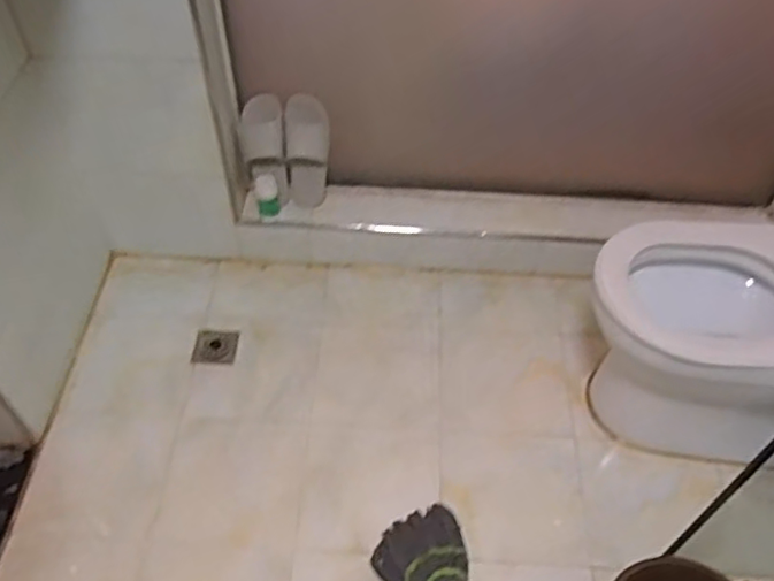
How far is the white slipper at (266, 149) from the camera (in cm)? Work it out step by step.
Edge pixels: (274, 94), (282, 205)
Real span across the view ≈ 27.4 cm
Apparent span = √((282 - 274)² + (205 - 94)²) = 111 px
Focal length ≈ 690 px
Distance from the camera = focal length × real span / apparent span = 690 × 27.4 / 111 = 170.3 cm
